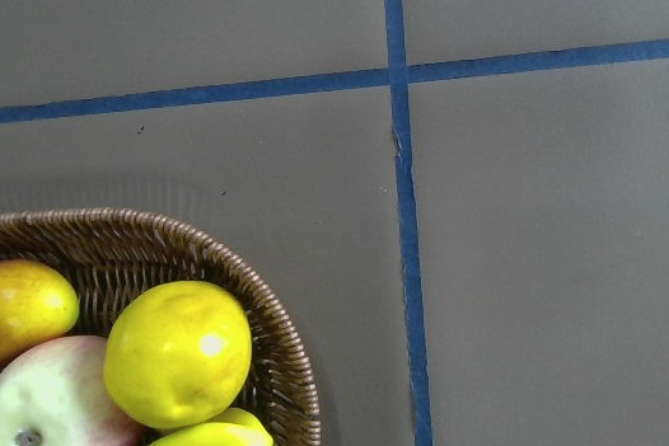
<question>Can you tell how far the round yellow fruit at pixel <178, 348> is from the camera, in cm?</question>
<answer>Maybe 27.5 centimetres.</answer>
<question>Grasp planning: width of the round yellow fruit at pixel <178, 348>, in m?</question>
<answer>I'd say 0.068 metres.</answer>
